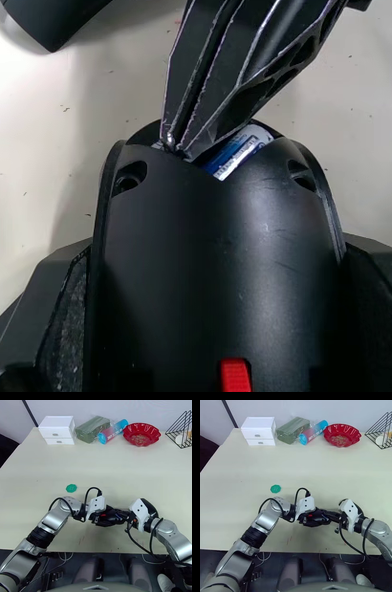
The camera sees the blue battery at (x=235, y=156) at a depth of 8.8 centimetres.
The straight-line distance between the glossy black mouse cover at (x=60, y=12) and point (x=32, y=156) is 6.6 centimetres.
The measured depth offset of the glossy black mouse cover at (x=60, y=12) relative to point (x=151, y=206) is 6.5 centimetres.
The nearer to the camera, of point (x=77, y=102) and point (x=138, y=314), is point (x=138, y=314).
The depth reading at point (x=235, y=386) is 6.3 centimetres.
